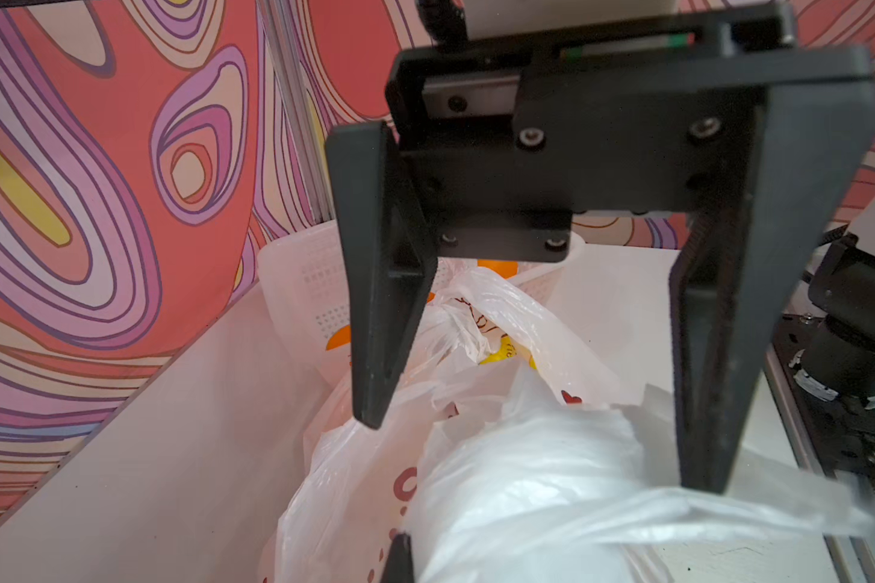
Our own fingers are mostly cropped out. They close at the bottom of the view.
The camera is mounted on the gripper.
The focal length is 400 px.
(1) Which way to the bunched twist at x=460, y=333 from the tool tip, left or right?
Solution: right
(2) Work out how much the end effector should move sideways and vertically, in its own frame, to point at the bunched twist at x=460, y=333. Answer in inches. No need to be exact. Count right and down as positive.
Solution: [2, 2]
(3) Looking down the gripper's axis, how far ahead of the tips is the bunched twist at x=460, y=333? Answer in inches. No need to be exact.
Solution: 8
